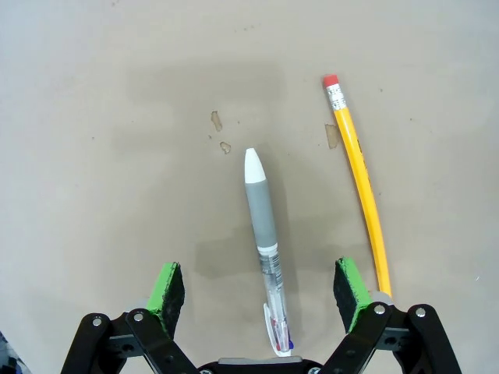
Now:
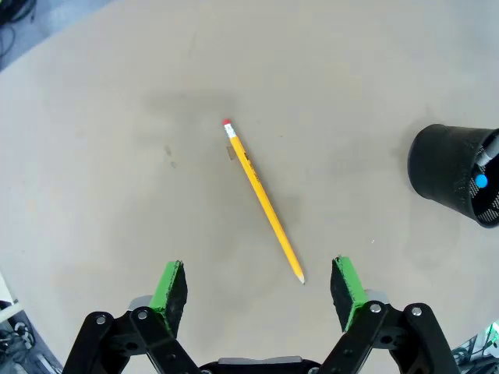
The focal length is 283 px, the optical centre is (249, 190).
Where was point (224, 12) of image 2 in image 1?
out of view
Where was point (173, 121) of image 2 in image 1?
[232, 70]
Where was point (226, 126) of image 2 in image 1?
[332, 88]
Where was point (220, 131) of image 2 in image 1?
[317, 96]
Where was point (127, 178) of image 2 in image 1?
[138, 167]
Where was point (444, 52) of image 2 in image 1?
out of view
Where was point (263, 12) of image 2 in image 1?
out of view
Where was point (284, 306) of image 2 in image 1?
hidden
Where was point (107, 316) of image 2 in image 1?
on the gripper
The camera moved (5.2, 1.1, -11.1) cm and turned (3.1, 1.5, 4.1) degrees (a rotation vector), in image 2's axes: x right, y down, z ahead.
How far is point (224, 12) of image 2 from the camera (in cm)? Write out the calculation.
Match in image 1: out of view, so can't triangulate
Depth ≈ 22.0 cm
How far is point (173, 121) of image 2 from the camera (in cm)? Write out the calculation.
Match in image 1: (232, 70)
Lens distortion: too large to triangulate
Depth ≈ 24.2 cm
